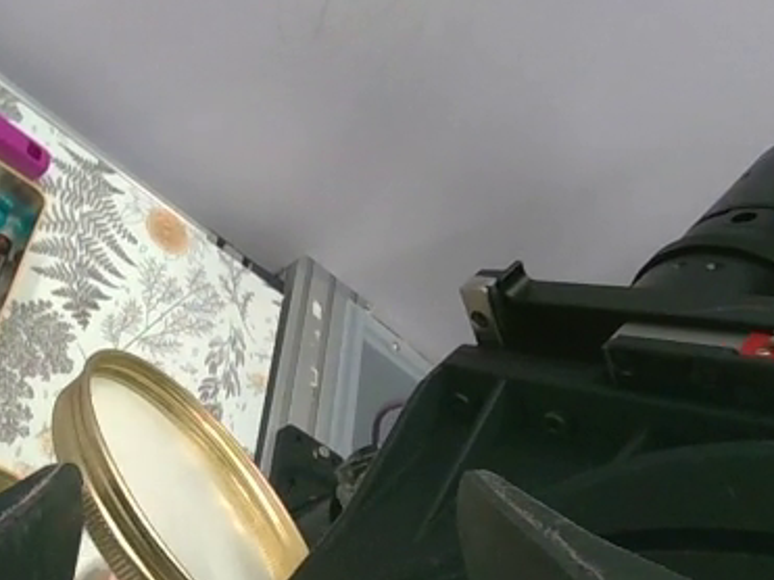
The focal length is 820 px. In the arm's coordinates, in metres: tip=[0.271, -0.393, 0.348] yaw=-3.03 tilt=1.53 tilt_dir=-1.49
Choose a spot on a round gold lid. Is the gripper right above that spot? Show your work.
Round gold lid: at (188, 524)
Spot straight below the gripper: (168, 543)
Error right in the image ~ 0.008 m
Error up in the image ~ 0.009 m
Image right, in the arm's axes = (cos(yaw), sin(yaw)) = (cos(-3.03), sin(-3.03)) = (-0.994, -0.111)
Image up, in the arm's axes = (-sin(yaw), cos(yaw)) = (0.111, -0.994)
Move = error right * image right + error up * image up = 0.008 * (-0.994, -0.111) + 0.009 * (0.111, -0.994) = (-0.007, -0.010) m
New position = tip + move = (0.271, -0.393) + (-0.007, -0.010) = (0.264, -0.403) m
Distance to move = sqrt((-0.007)**2 + (-0.010)**2) = 0.012 m
Lined up (within 0.02 m)? 0.012 < 0.02, so yes
